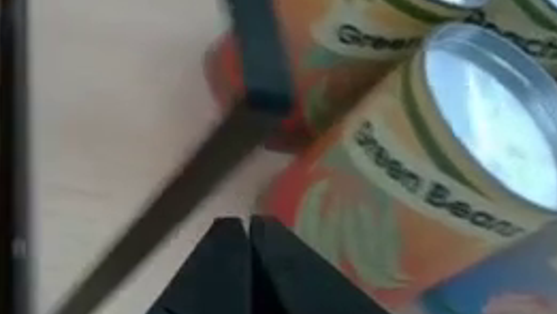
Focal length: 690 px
* **estimated 3D distance, the spot at <173, 90> to the spot at <201, 58>:** 1.1 inches
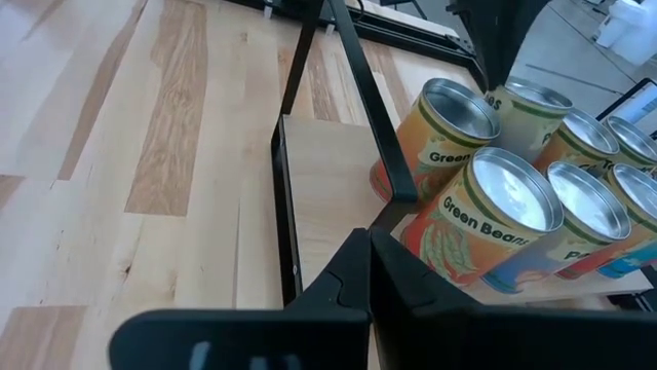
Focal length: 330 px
* **estimated 3D distance, the spot at <53, 243> to the spot at <558, 289>:** 16.8 inches
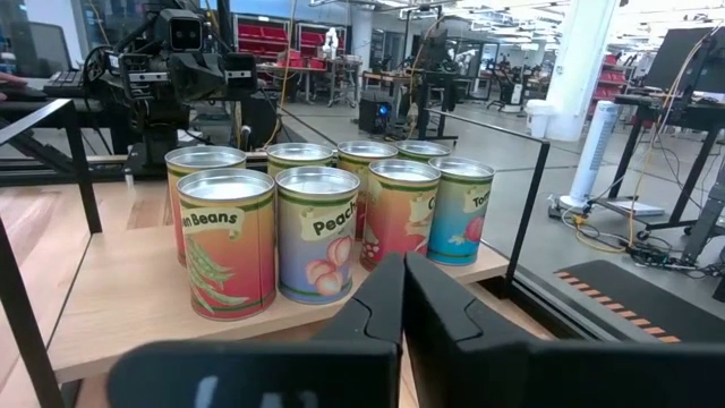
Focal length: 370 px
* **estimated 3D distance, the spot at <103, 215> to the spot at <130, 340>:** 13.5 inches
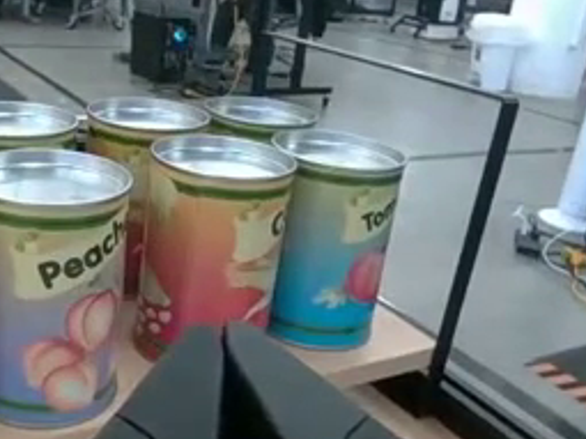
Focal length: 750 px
* **estimated 3D distance, the spot at <194, 51> to the spot at <534, 196>:** 92.9 inches
